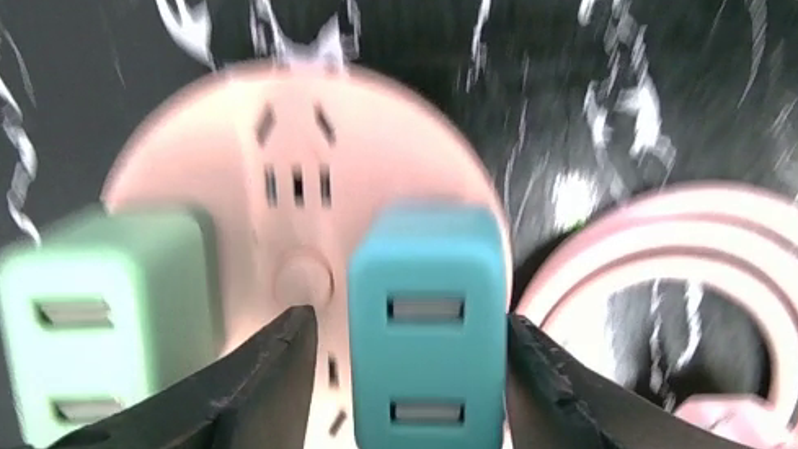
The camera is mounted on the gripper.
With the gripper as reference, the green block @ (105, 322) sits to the left.
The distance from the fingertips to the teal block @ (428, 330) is 3.5 cm.
